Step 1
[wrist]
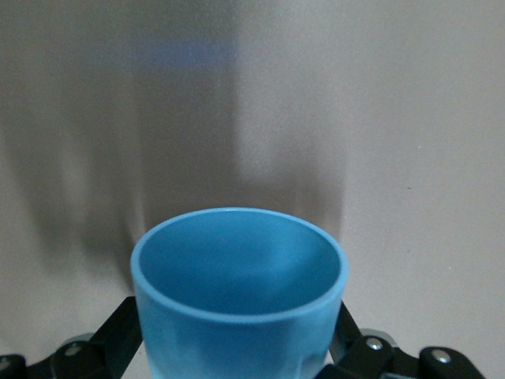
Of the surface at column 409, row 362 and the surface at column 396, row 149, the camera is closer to the surface at column 409, row 362.
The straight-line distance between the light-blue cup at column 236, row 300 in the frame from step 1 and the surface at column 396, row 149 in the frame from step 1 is 11.4 centimeters.
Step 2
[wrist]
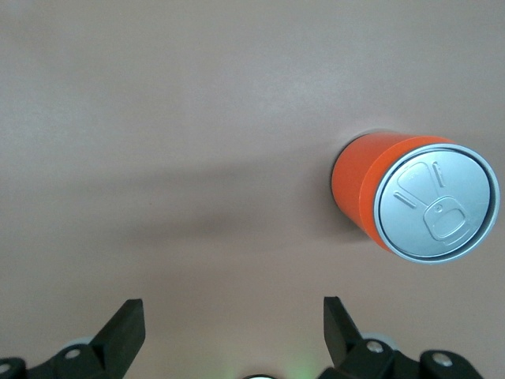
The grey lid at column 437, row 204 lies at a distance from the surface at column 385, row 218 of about 6.9 centimeters.
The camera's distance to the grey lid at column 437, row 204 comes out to 39.7 centimeters.
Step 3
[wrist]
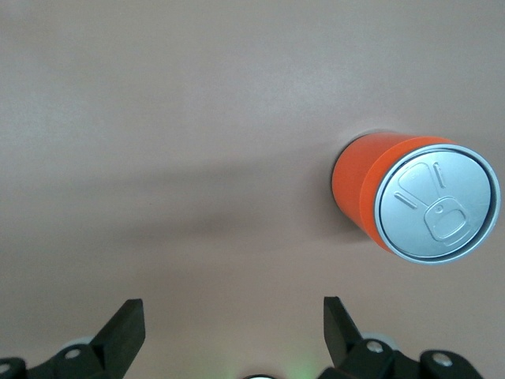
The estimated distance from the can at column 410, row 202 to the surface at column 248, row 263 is 35.2 centimeters.
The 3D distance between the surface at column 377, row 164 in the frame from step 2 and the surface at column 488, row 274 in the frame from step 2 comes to 44.6 centimeters.
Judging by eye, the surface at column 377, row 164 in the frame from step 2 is 42.1 centimeters from the camera.
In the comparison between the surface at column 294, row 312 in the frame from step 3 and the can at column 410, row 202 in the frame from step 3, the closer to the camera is the can at column 410, row 202 in the frame from step 3.
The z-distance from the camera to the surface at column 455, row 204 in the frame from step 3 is 39.8 centimeters.
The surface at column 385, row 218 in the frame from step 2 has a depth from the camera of 40.6 centimeters.
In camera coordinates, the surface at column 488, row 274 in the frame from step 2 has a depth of 63.8 centimeters.
